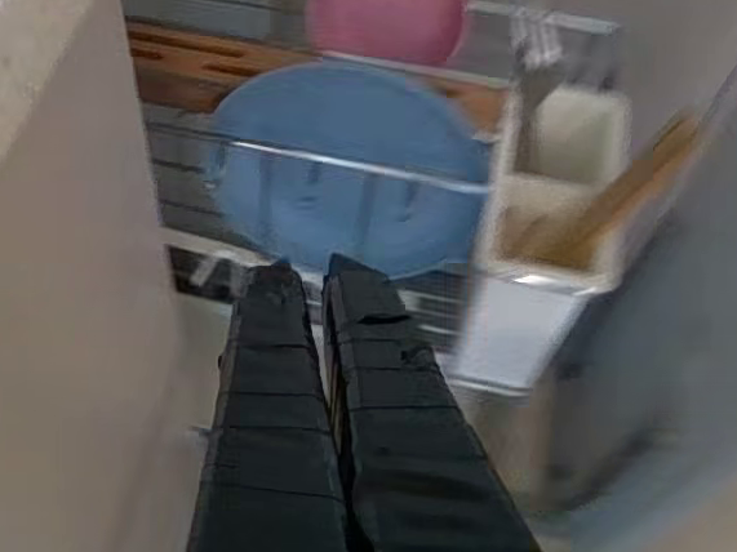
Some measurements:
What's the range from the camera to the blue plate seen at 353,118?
about 0.561 m
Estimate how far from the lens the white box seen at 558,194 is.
about 0.570 m
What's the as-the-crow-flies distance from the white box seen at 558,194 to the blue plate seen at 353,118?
about 0.141 m
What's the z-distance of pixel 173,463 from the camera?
about 0.687 m
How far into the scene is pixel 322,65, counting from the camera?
about 0.534 m
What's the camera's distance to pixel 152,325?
about 0.548 m
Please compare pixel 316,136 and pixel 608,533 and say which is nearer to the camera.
pixel 316,136
